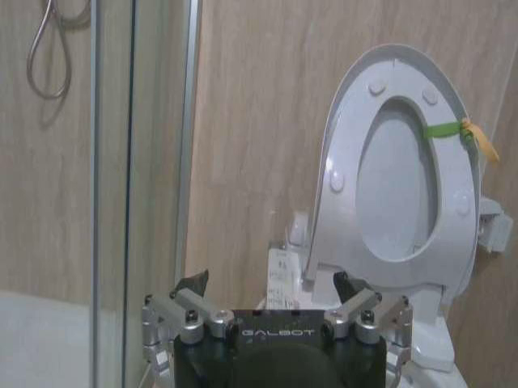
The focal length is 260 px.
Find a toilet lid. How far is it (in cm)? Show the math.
Location: (396, 212)
Edges: (321, 157), (478, 178)
Size in pixels = √((478 - 321)² + (178 - 157)²) = 158 px
Real size ≈ 38.9 cm
Depth = focal length · real size / size in pixels = 260 · 38.9 / 158 = 64.0 cm
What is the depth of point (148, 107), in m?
0.580
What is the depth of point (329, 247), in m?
0.636
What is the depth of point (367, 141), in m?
0.675
